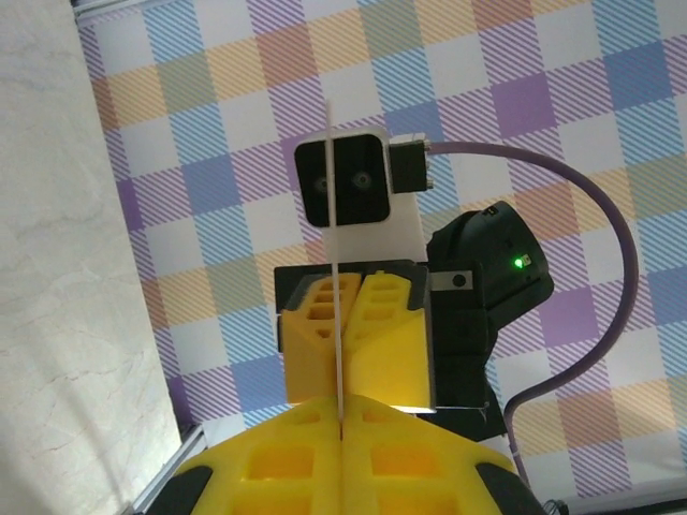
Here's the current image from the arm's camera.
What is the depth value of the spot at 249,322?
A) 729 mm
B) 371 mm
A) 729 mm
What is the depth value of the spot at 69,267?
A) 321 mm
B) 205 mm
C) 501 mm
C) 501 mm
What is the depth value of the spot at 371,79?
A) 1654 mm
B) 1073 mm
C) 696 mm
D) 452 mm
C) 696 mm
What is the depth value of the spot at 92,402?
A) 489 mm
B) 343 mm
A) 489 mm
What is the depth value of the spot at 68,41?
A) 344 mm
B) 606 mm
B) 606 mm
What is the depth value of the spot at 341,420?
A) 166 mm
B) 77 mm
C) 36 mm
B) 77 mm
